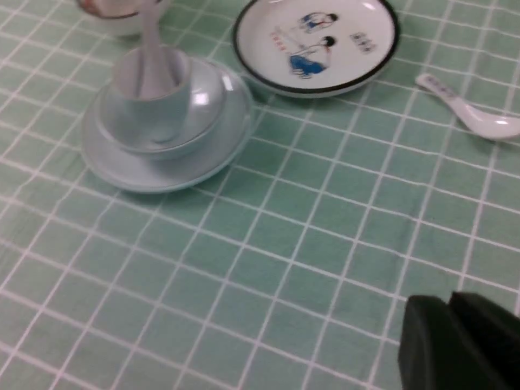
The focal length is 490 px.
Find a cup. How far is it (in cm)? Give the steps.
Location: (142, 117)
Edge pixels: (109, 85), (188, 112)
Span in the image = sqrt((188 - 109)^2 + (112 - 85)^2) = 83 px
True span: about 7.4 cm
Distance = focal length * true span / span in the image = 490 * 7.4 / 83 = 43.7 cm
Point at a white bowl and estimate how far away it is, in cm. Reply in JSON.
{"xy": [120, 26], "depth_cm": 56.2}
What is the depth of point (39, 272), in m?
0.460
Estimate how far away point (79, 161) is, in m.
0.522
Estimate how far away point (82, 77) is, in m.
0.585
